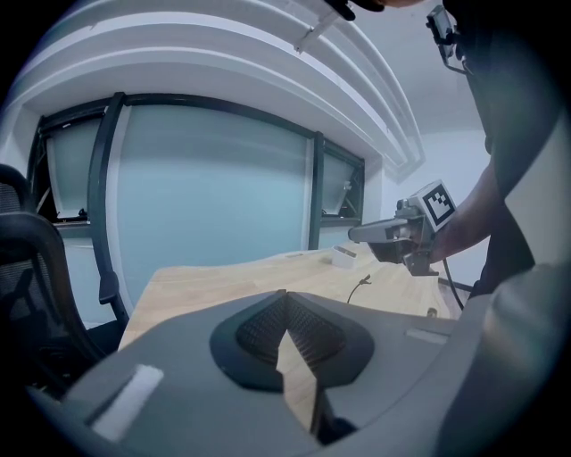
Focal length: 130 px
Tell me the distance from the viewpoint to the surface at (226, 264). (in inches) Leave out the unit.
39.4

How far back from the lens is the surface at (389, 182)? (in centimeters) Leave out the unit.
180.6

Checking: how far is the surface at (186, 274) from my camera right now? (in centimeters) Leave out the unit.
46.4

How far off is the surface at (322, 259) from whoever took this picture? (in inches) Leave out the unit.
30.0

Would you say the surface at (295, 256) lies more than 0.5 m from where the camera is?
yes

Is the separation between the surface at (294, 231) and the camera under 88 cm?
no

